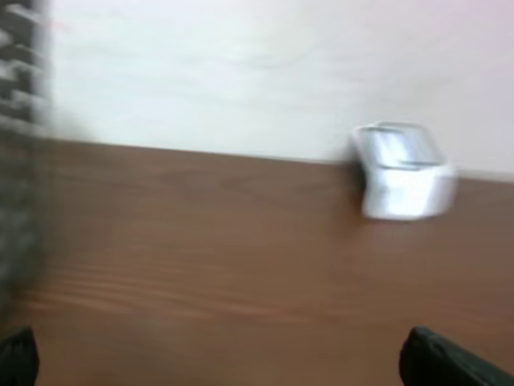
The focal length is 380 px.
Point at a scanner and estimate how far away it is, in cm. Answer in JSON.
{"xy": [406, 173], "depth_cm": 46.4}
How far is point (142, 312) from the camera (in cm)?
32.2
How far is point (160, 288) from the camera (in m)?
0.348
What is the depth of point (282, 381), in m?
0.279
